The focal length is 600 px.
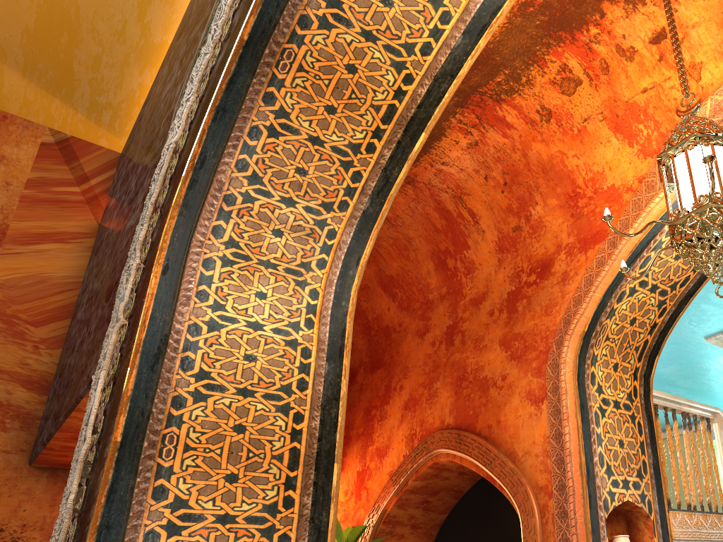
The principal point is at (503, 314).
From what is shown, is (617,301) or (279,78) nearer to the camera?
(279,78)

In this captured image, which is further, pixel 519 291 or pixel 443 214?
pixel 443 214

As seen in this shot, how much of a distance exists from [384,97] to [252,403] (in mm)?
1850

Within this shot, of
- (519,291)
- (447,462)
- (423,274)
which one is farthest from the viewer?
(423,274)

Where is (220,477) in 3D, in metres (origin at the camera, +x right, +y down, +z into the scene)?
(-1.41, 0.81, 3.00)

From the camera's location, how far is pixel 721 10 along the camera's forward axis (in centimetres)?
427

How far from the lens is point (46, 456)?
5596 millimetres

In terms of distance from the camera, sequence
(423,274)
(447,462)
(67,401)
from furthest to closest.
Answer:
(423,274) > (447,462) > (67,401)

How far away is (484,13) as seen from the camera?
10.9ft

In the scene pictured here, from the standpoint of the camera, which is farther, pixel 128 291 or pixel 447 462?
pixel 447 462

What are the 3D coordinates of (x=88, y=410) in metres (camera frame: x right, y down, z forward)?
(-1.91, 0.44, 2.76)

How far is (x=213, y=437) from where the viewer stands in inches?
120

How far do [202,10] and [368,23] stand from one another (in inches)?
92.9

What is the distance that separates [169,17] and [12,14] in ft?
6.08

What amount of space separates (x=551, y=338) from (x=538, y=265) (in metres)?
0.80

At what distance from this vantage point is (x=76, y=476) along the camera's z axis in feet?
8.60

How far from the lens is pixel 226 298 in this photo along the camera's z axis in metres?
3.32

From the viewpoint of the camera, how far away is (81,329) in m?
5.33

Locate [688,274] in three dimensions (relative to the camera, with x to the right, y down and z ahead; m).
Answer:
(1.65, -0.36, 5.48)

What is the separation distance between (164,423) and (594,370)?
3403mm

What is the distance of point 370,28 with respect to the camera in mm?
3193

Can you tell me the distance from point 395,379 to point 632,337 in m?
3.12

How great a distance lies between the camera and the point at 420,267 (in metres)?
6.98
